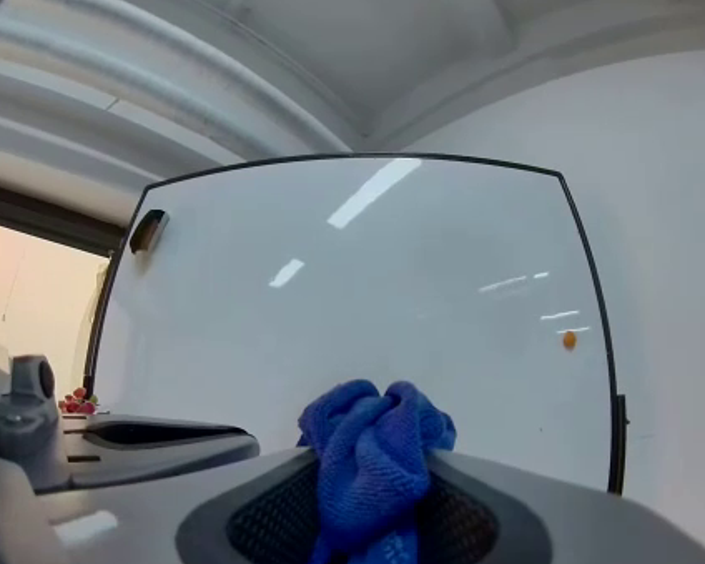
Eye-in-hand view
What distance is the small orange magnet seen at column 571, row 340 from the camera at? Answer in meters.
Looks like 0.393 meters.
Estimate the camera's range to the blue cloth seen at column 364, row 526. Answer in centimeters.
6.2 centimeters from the camera.
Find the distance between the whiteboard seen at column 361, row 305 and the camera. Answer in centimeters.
45.4 centimeters, roughly.
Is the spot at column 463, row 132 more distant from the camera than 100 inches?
no
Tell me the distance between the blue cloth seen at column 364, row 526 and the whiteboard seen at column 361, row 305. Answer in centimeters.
Around 39.5 centimeters, point to point.
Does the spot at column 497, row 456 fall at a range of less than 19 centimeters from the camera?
no
